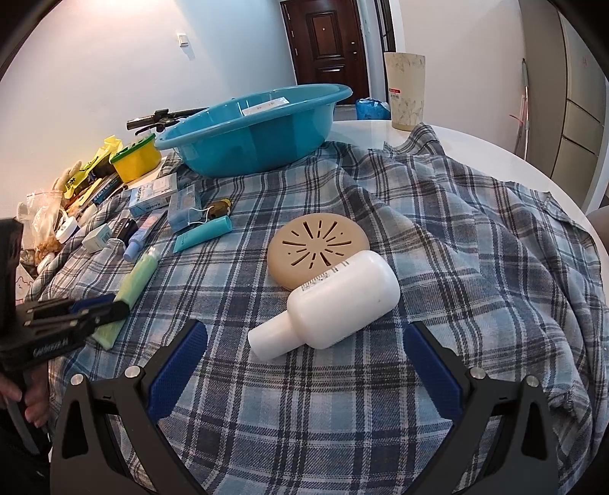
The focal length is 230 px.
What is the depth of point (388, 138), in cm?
37.3
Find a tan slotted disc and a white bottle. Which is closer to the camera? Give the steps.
Tan slotted disc: at (316, 251), depth ≈ 17.5 cm
White bottle: at (343, 300), depth ≈ 11.7 cm
Comparison: 11.7 < 17.5
Closer: white bottle
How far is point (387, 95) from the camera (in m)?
2.35
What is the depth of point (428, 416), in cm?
9.3
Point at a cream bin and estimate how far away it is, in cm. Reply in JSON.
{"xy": [405, 89], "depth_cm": 32.8}
